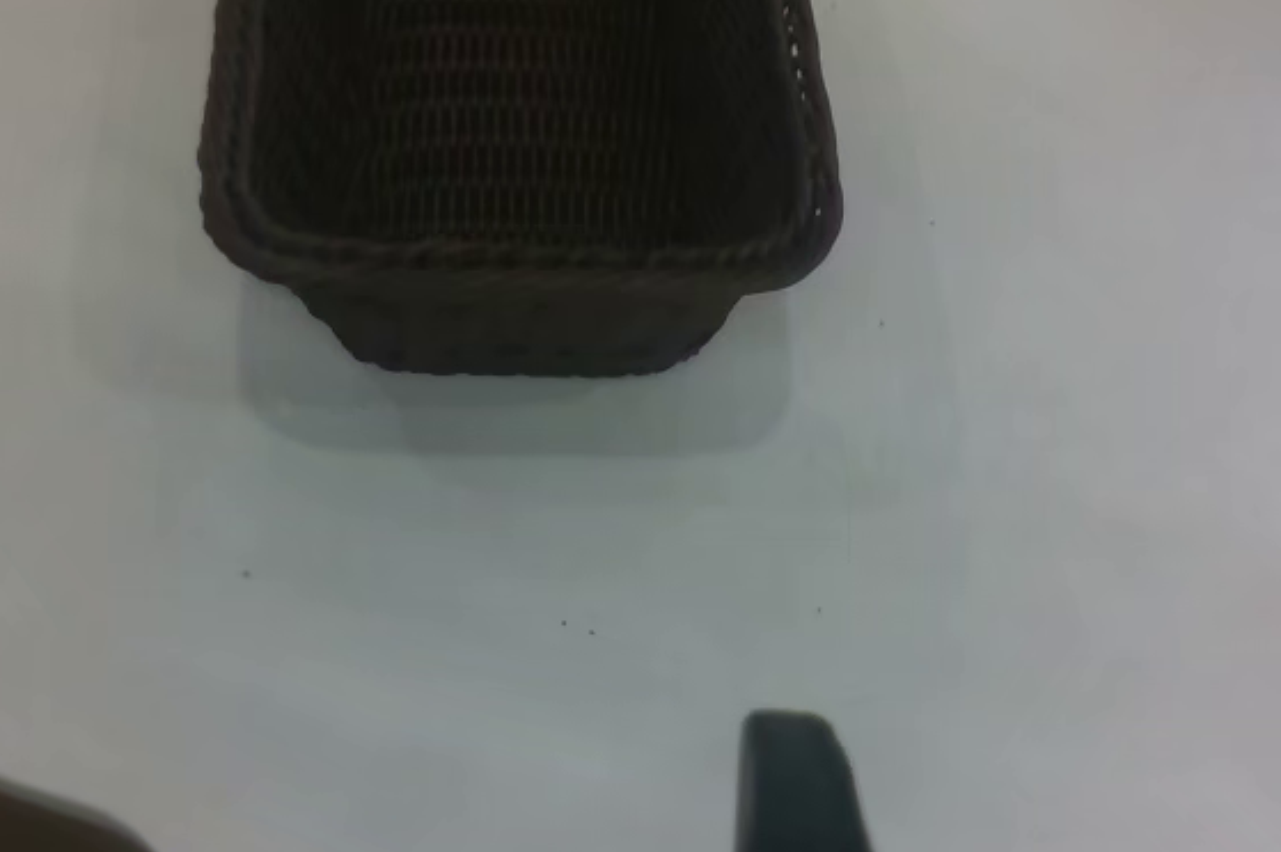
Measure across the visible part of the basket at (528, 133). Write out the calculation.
Real span ≈ 19.5 cm
Edge pixels: (200, 140), (835, 140)
Span in the image = 835 - 200 = 635 px
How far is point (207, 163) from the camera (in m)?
0.426
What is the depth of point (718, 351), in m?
0.521
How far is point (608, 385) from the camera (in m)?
0.510
